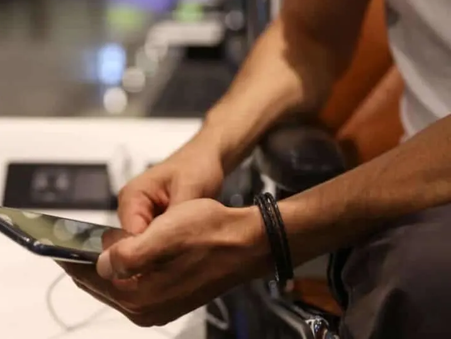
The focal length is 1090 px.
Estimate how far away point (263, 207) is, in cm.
84.1
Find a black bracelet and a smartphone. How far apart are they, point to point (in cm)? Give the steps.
Black bracelet: pixel (275, 237), depth ≈ 83.1 cm
Smartphone: pixel (48, 233), depth ≈ 87.2 cm
Difference in the image plane ≈ 17.6 cm
Depth difference = 87.2 − 83.1 = 4.1 cm
Total distance = √(difference in the image plane² + depth difference²) = √(17.6² + 4.1²) = 18.1 cm
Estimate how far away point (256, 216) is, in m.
0.843
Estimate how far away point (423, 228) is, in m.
0.759
